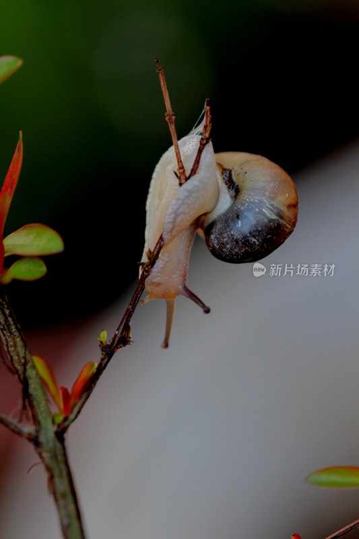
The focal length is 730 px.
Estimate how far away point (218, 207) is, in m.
0.14
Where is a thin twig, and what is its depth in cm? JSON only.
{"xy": [146, 271], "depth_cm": 10.3}
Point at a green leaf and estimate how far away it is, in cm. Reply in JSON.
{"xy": [33, 241], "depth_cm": 9.8}
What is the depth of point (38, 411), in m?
0.09
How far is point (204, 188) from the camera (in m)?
0.13
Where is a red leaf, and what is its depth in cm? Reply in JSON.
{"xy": [48, 379], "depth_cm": 10.0}
